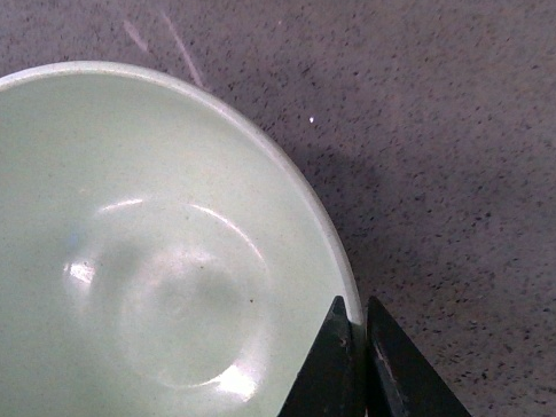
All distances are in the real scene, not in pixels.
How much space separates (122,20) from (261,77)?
4.49 inches

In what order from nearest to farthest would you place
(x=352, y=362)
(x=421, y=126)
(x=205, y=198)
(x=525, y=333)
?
(x=352, y=362) < (x=205, y=198) < (x=525, y=333) < (x=421, y=126)

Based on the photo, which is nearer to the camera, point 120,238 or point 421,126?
point 120,238

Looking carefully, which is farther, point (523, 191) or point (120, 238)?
point (523, 191)

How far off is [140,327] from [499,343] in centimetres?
16.0

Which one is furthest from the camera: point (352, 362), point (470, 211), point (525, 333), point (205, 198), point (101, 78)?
point (470, 211)

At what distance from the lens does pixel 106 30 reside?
0.317 meters

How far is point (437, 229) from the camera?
0.751ft

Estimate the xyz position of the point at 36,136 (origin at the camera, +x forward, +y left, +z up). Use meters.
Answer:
(0.129, 0.066, 0.020)

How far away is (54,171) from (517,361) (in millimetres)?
206

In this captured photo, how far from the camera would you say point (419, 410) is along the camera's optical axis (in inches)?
2.63

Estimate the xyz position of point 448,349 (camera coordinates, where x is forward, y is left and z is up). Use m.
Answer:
(0.212, -0.081, -0.067)

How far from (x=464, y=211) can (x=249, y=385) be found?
14.4cm

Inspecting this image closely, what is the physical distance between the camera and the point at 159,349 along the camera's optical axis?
0.509 ft

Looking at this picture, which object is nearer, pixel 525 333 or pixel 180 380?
pixel 180 380

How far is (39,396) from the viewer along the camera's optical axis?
151 millimetres

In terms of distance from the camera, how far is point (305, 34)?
11.13 inches

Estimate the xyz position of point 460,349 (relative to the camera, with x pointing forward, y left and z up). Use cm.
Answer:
(21.1, -8.6, -6.7)

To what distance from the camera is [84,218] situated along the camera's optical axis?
15.4cm

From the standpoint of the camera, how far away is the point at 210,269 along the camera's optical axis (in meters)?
0.152

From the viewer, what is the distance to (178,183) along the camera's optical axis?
145 mm

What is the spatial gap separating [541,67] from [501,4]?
1.87 inches

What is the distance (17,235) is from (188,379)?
7.2 centimetres
